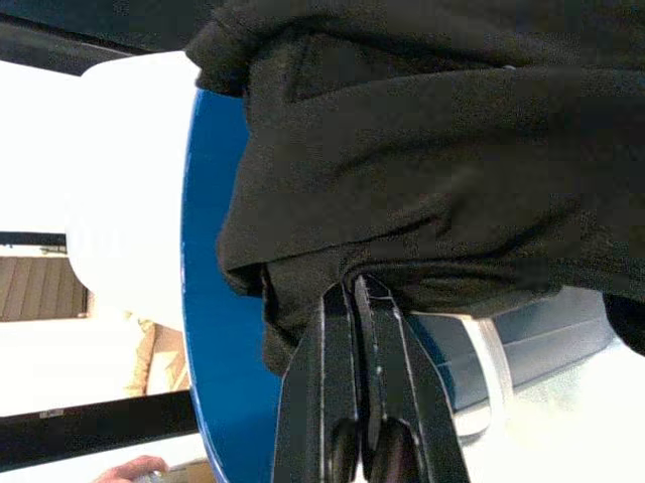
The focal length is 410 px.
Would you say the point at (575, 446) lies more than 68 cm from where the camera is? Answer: Nope.
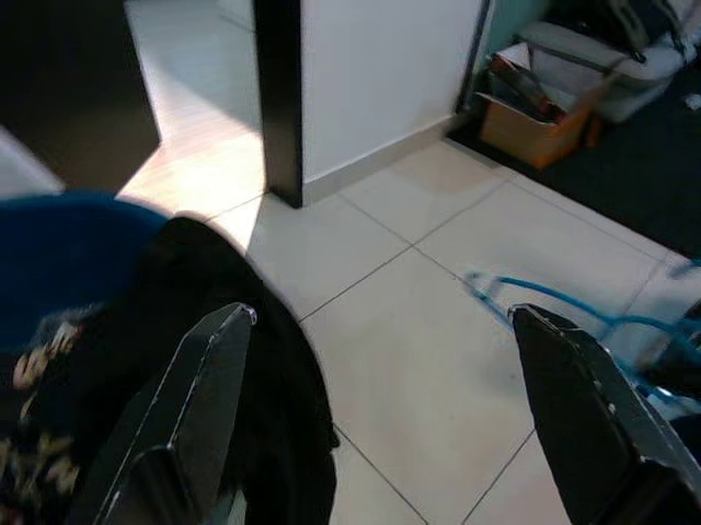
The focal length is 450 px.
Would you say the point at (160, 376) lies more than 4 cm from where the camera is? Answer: Yep.
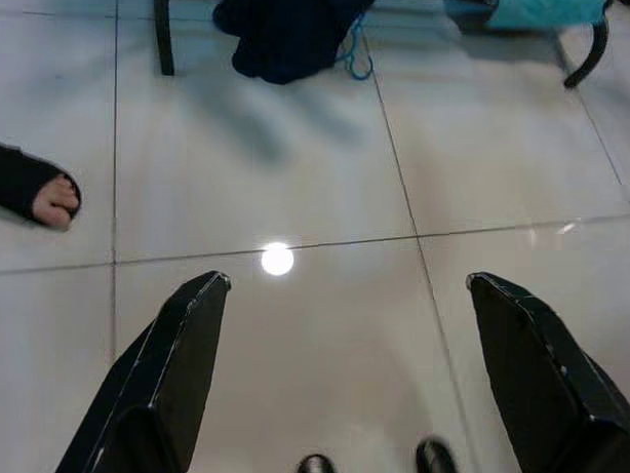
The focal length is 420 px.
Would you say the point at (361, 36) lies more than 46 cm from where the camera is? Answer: Yep.
